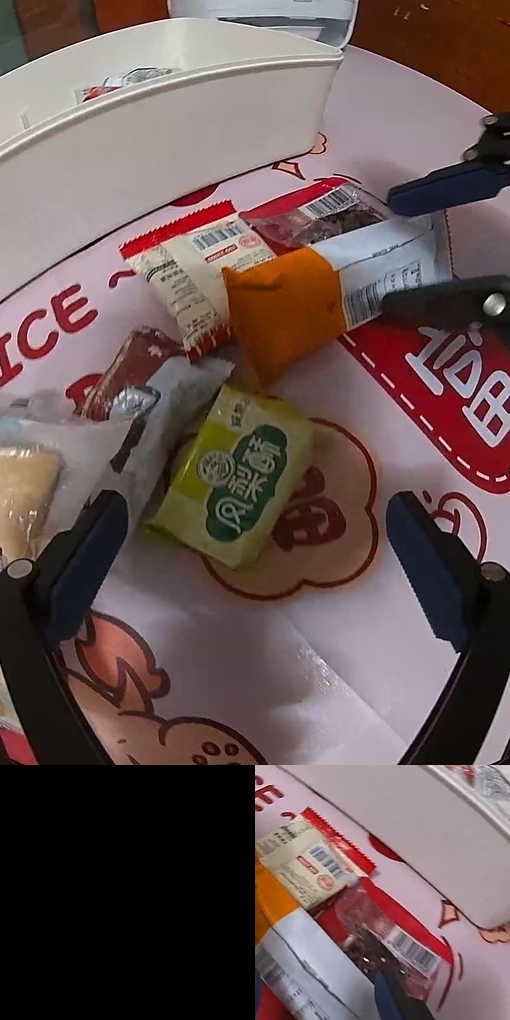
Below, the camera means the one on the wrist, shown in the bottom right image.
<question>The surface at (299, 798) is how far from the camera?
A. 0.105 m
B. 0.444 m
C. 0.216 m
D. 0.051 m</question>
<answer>C</answer>
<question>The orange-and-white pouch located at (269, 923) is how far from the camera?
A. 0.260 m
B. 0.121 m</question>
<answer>B</answer>
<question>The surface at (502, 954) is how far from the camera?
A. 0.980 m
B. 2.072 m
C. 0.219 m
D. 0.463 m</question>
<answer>C</answer>
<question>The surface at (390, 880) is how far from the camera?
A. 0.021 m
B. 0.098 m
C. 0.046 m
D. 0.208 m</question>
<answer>D</answer>
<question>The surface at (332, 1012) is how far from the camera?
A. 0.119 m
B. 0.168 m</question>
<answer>A</answer>
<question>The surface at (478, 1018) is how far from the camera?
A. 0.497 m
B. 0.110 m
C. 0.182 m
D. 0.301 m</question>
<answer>C</answer>
